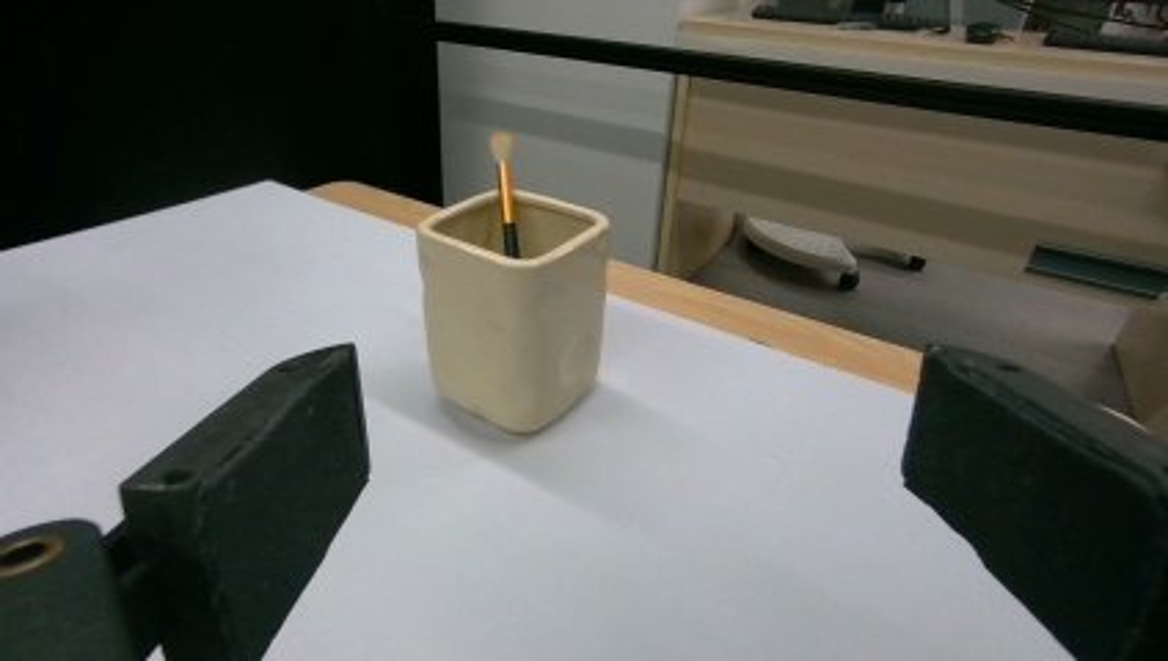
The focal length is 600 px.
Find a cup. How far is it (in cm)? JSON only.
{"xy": [516, 309], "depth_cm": 27.6}
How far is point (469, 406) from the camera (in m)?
0.328
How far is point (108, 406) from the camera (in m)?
0.333
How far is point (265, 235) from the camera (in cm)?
53.8
